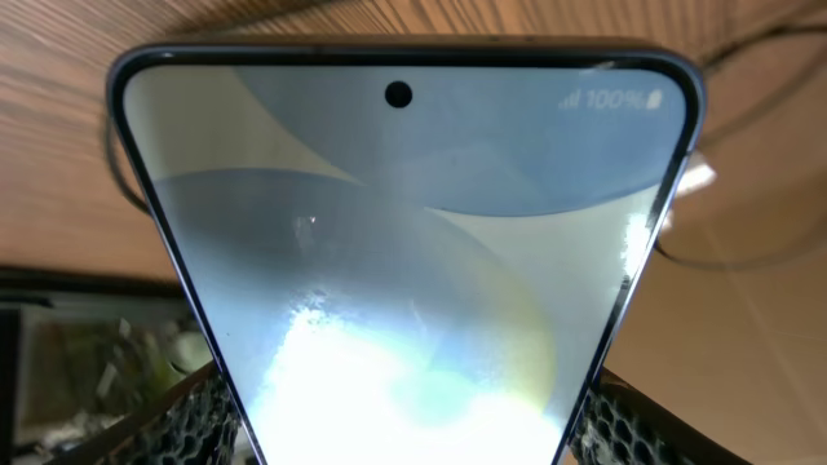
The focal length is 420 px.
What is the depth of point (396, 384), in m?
0.085
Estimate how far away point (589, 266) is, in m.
0.067
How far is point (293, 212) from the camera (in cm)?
6.4
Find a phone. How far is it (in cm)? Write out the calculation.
Pixel: (408, 193)
Opposite edges: (169, 251), (649, 251)
Apparent size = 649 - 169 = 480 px
Physical size ≈ 7.6 cm
Depth = focal length · physical size / apparent size = 420 · 7.6 / 480 = 6.7 cm
